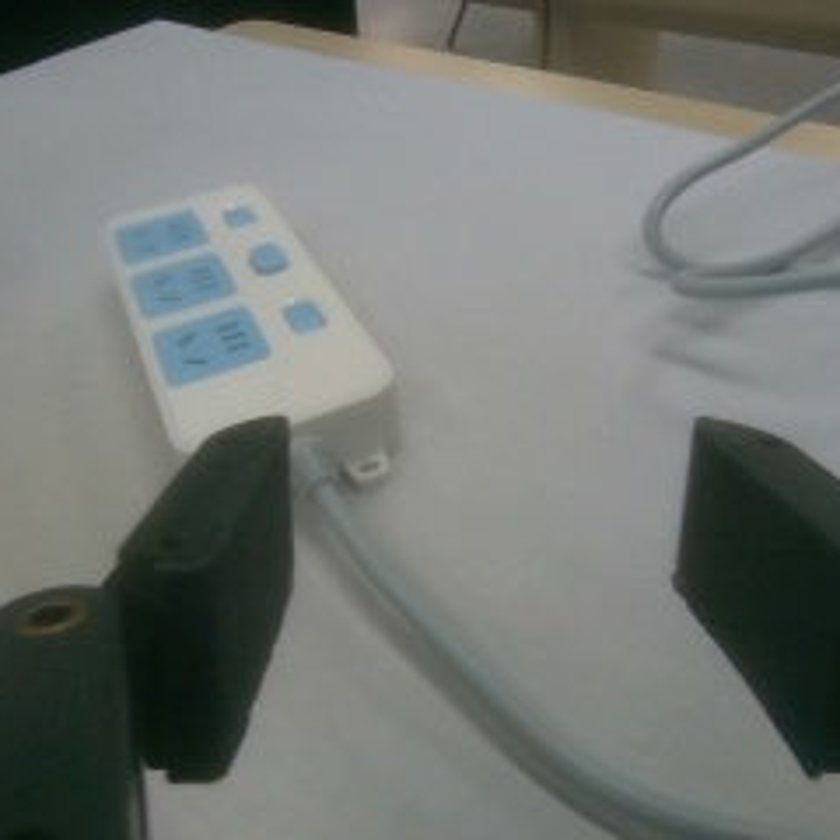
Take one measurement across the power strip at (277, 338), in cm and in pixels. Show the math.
Actual size ≈ 6.9 cm
Opposite edges: (152, 379), (352, 315)
Size in the image = √((352 − 152)² + (379 − 315)²) = 210 px
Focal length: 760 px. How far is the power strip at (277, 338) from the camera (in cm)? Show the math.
Depth = focal length × actual size / size in the image = 760 × 6.9 / 210 = 25.0 cm
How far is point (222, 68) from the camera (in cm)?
53.8
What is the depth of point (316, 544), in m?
0.227
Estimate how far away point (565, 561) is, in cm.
21.8
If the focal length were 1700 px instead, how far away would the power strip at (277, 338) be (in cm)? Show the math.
Depth = focal length × actual size / size in the image = 1700 × 6.9 / 210 = 55.9 cm
